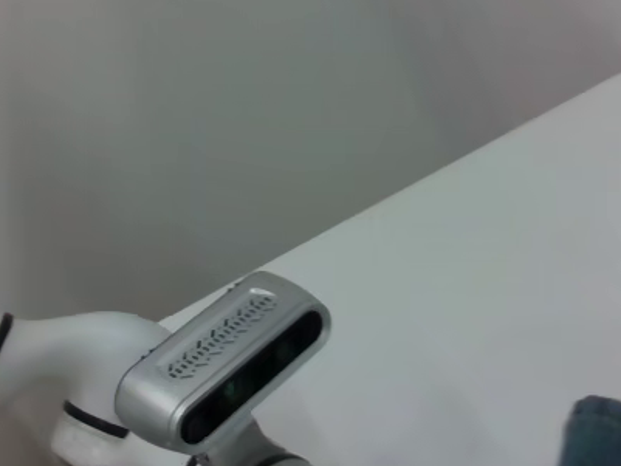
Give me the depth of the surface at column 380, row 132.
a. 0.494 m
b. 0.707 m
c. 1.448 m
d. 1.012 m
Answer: c
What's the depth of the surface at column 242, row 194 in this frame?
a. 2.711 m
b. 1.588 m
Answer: b
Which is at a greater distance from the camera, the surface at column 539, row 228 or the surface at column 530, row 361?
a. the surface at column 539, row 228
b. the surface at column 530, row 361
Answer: a
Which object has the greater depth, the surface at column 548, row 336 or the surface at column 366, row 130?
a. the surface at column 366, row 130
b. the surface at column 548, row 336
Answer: a
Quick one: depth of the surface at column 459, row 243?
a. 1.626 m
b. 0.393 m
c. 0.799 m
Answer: c
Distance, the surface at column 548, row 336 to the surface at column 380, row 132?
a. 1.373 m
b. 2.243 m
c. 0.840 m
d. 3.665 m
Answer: c
